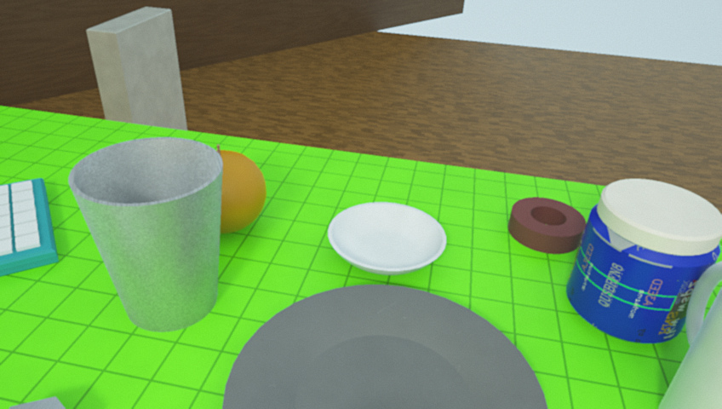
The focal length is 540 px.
* **Euclidean distance the cup at (x=156, y=236) to the bowl at (x=386, y=238):** 21.2 cm.
* **farther from lens, the cup at (x=156, y=236) or the bowl at (x=386, y=238):** The bowl.
* **the spot at pixel (x=8, y=302) depth estimate:** 39.0 cm.
* **depth order the spot at pixel (x=498, y=247) vs the jar at (x=643, y=259) - farther:** The spot at pixel (x=498, y=247).
* **farther from lens, the spot at pixel (x=289, y=261) or the spot at pixel (x=544, y=371):** The spot at pixel (x=289, y=261).
* **sensor-to-spot at pixel (x=543, y=260) distance:** 46.4 cm.
* **the spot at pixel (x=471, y=156) depth estimate:** 266.0 cm.
* **distance between the spot at pixel (x=544, y=371) and the jar at (x=643, y=259):** 9.8 cm.
